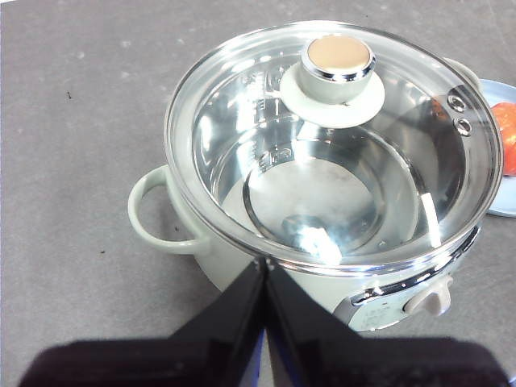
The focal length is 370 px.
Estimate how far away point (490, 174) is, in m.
0.234
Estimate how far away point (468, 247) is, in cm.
22.3
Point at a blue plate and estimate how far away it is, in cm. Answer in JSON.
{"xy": [497, 92], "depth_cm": 46.8}
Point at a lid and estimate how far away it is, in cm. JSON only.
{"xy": [296, 181], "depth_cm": 36.0}
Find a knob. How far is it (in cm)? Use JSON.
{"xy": [434, 298], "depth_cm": 24.5}
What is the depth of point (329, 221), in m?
0.336
